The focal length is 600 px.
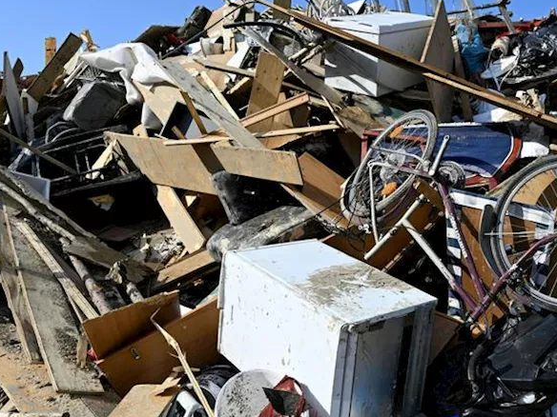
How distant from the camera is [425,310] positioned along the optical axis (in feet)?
9.33

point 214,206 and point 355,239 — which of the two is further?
point 214,206

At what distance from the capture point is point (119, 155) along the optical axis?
618cm

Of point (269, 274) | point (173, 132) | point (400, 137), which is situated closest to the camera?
point (269, 274)

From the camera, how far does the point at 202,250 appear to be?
4614 mm

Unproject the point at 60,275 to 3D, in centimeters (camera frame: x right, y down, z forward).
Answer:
(-141, 45, 439)

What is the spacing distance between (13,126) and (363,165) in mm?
4498

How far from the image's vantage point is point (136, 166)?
19.1ft

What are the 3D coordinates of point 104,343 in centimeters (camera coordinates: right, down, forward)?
(-90, 72, 345)

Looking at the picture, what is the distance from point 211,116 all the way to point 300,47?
1552 mm

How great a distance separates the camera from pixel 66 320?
4067 mm

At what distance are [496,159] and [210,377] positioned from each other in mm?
2258

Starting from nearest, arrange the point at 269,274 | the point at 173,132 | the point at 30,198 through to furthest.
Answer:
1. the point at 269,274
2. the point at 30,198
3. the point at 173,132

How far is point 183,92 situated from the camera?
541 centimetres

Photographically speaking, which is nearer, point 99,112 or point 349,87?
point 349,87

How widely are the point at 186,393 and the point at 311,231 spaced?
1.47 meters

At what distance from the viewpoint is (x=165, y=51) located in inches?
371

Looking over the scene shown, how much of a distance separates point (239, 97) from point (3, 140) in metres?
2.70

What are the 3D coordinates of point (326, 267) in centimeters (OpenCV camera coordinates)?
(26, 31, 317)

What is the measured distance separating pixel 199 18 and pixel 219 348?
7.45 m

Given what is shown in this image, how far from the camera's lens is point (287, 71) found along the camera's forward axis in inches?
233

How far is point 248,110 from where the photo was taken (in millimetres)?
5721

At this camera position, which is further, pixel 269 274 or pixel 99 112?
pixel 99 112
